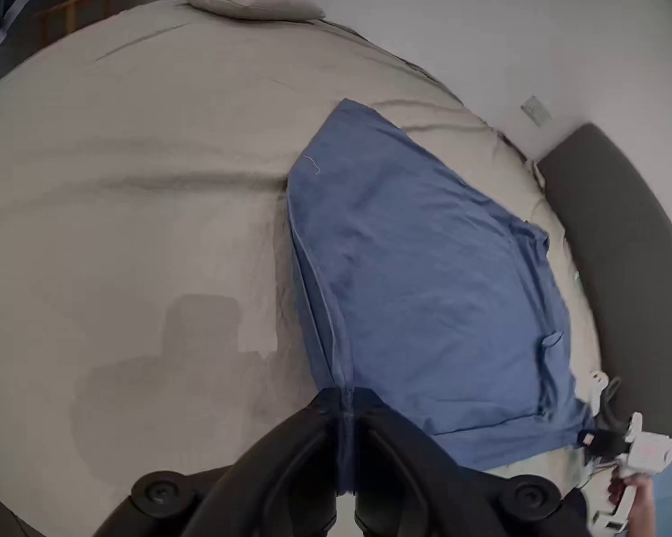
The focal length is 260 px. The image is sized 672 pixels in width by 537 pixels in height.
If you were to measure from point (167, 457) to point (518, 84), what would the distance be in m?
1.58

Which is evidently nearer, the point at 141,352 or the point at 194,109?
the point at 141,352

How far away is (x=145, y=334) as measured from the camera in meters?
0.14

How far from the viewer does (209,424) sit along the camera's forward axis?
0.14 metres

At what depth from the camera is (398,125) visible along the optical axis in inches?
17.71

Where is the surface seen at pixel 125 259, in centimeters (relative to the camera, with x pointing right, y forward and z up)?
(-16.1, 15.4, 0.9)

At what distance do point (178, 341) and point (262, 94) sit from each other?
0.35 metres

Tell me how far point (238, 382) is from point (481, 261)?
1.136 ft

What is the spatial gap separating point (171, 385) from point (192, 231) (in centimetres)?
11.9

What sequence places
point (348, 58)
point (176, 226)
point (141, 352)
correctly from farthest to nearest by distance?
point (348, 58) → point (176, 226) → point (141, 352)

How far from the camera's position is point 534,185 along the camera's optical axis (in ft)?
3.04

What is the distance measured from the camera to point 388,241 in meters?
0.28

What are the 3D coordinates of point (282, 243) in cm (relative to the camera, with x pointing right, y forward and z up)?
(-4.7, 22.0, 2.2)

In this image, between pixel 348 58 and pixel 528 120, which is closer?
pixel 348 58

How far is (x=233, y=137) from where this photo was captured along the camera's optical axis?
25.4 centimetres

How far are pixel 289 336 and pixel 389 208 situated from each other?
193 millimetres

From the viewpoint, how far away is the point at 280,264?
21.1 cm

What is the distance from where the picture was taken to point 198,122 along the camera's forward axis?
0.801 ft

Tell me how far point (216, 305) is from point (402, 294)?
170 mm

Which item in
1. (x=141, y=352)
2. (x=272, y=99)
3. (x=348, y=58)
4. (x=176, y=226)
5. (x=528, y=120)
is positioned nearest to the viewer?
(x=141, y=352)

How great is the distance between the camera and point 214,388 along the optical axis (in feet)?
0.49

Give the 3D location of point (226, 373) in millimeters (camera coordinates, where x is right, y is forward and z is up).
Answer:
(-77, 158, -72)

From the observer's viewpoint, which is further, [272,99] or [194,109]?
[272,99]
